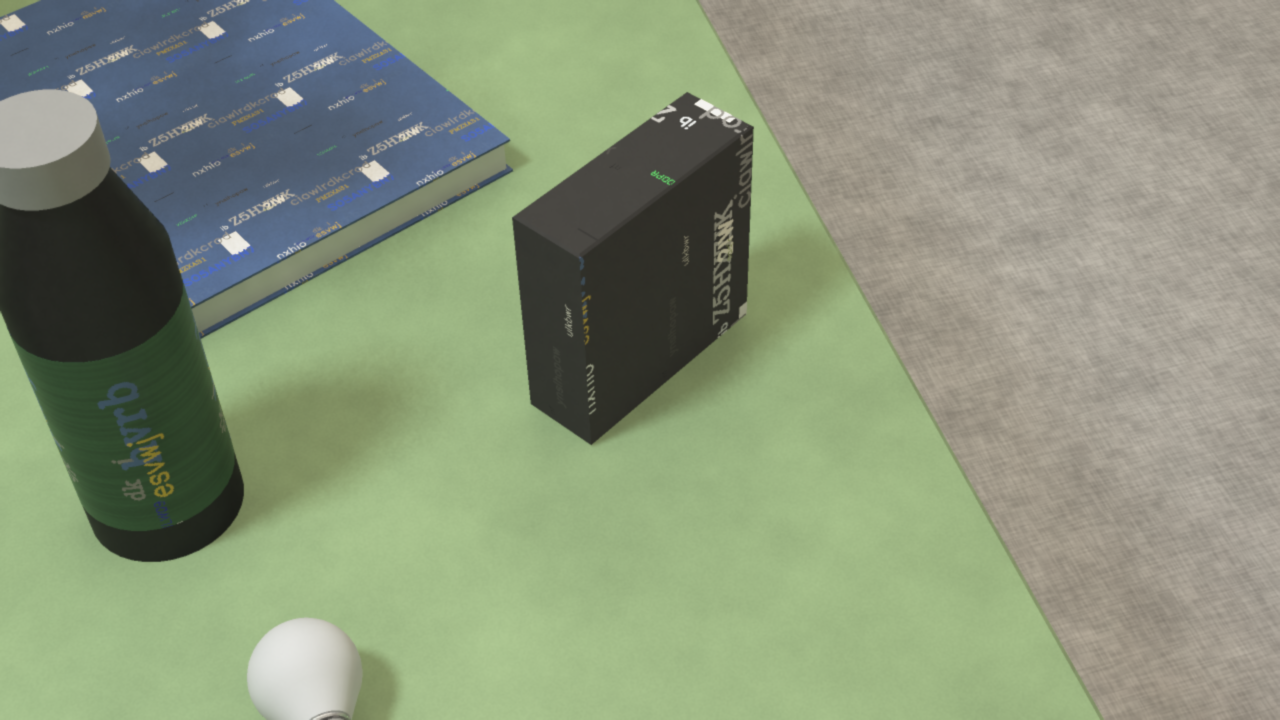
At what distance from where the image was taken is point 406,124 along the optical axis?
0.597 m

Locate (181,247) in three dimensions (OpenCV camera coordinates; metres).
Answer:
(-0.153, -0.038, 0.554)

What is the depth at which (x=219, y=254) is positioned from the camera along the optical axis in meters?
0.551

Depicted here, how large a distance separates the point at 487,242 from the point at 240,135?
101 mm

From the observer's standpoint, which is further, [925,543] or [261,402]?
[261,402]

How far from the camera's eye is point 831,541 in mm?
483

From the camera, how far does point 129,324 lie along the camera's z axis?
1.376 ft

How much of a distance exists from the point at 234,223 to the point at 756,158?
7.35 inches

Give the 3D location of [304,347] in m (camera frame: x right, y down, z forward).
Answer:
(-0.110, -0.004, 0.542)

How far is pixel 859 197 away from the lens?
1.698 m

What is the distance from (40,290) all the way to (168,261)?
33mm

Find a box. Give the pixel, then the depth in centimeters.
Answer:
(635, 264), 47.7 centimeters

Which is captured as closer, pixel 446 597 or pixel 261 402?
pixel 446 597

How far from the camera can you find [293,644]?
1.400 feet

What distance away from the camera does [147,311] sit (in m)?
0.422

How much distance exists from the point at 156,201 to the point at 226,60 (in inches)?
3.20

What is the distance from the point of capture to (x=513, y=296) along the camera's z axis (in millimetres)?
557

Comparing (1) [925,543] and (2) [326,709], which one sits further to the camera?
(1) [925,543]
